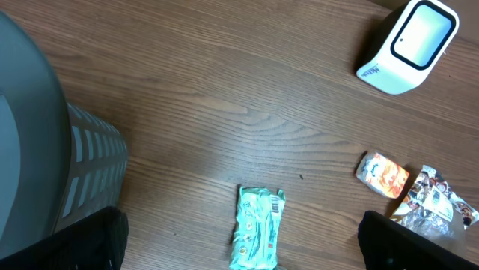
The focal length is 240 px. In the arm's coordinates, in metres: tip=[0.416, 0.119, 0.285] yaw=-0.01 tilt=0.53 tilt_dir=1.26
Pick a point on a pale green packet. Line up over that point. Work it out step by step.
Pale green packet: pixel (260, 203)
Where the gripper would land: (208, 166)
Offset right in the image ≈ 0.077 m
Offset up in the image ≈ -0.054 m
Image right, in the arm's axes = (cos(yaw), sin(yaw)) = (cos(-0.01), sin(-0.01)) = (1.000, -0.010)
Image up, in the arm's axes = (-sin(yaw), cos(yaw)) = (0.010, 1.000)
Move = offset right × image right + offset up × image up = 0.077 × (1.000, -0.010) + (-0.054) × (0.010, 1.000) = (0.076, -0.055) m
Target = tip + move = (0.416, 0.119) + (0.076, -0.055) = (0.492, 0.064) m
Length of the move = √(0.076² + (-0.055)²) = 0.094 m
Lined up already (within 0.02 m)? 0.094 ≥ 0.02, so no
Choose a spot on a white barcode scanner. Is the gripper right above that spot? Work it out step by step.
White barcode scanner: pixel (418, 29)
Where the gripper would land: (208, 166)
Offset right in the image ≈ 0.303 m
Offset up in the image ≈ 0.206 m
Image right, in the arm's axes = (cos(yaw), sin(yaw)) = (cos(-0.01), sin(-0.01)) = (1.000, -0.010)
Image up, in the arm's axes = (-sin(yaw), cos(yaw)) = (0.010, 1.000)
Move = offset right × image right + offset up × image up = 0.303 × (1.000, -0.010) + 0.206 × (0.010, 1.000) = (0.305, 0.203) m
Target = tip + move = (0.416, 0.119) + (0.305, 0.203) = (0.721, 0.322) m
Length of the move = √(0.305² + 0.203²) = 0.366 m
Lined up (within 0.02 m)? 0.366 ≥ 0.02, so no
